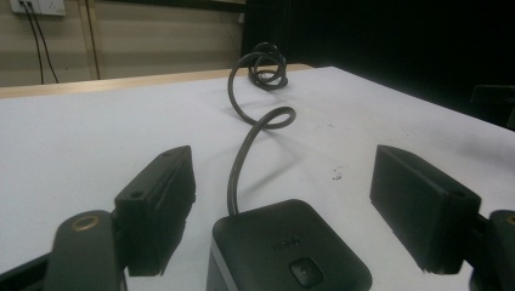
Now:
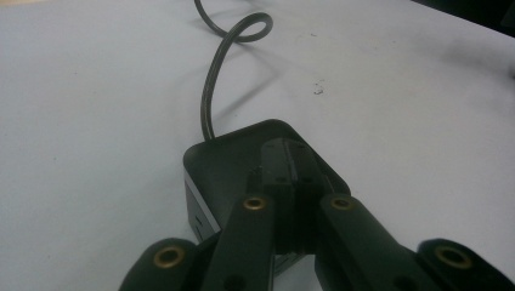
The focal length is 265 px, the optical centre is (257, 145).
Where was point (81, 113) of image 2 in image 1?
[121, 182]
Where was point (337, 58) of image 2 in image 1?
[354, 147]
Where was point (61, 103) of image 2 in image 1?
[105, 173]
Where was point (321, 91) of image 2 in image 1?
[339, 177]
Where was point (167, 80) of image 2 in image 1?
[198, 158]
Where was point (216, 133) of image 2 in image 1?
[240, 209]
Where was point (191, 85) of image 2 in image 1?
[219, 164]
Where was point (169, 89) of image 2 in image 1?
[200, 166]
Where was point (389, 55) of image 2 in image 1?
[404, 146]
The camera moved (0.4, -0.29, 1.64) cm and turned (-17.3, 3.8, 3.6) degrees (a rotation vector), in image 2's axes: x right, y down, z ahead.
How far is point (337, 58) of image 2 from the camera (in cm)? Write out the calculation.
Match in image 1: (354, 147)
Lens distortion: small
Corrected for the turn = (354, 147) rotated by (17.3, -3.8, -3.6) degrees = (336, 60)
Shift in y = 60 - 58 = 2 px, too small to triangulate
Estimated depth ≈ 32.2 cm
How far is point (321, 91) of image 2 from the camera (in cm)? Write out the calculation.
Match in image 1: (339, 177)
Lens distortion: small
Corrected for the turn = (339, 177) rotated by (17.3, -3.8, -3.6) degrees = (320, 92)
Shift in x = 320 - 321 = -1 px, too small to triangulate
Estimated depth ≈ 27.0 cm
